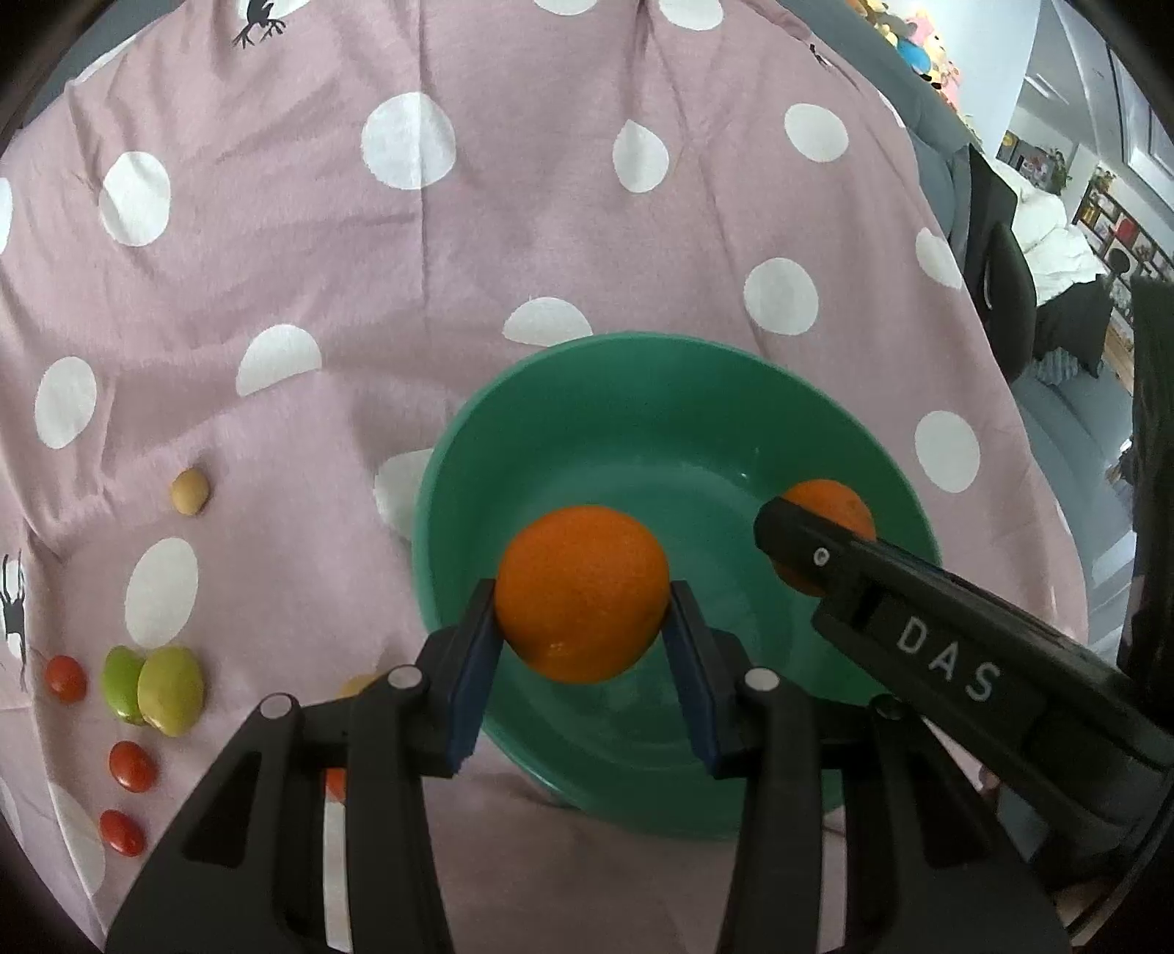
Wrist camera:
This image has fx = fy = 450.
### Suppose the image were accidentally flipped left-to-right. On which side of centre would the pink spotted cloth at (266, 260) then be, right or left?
right

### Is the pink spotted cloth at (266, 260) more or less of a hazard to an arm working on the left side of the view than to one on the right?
more

